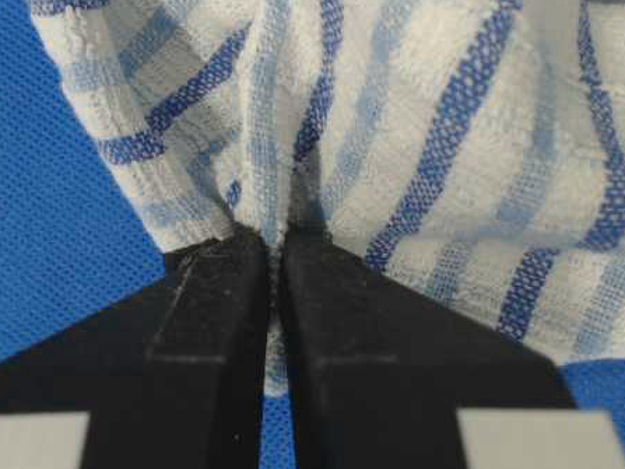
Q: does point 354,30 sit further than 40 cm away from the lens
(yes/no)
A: no
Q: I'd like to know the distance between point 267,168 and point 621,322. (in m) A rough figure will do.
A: approx. 0.07 m
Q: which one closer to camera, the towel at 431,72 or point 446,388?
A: point 446,388
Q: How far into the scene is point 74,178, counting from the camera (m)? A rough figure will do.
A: approx. 0.16 m
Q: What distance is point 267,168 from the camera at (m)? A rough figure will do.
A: approx. 0.16 m
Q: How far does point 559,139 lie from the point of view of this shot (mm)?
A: approx. 157 mm
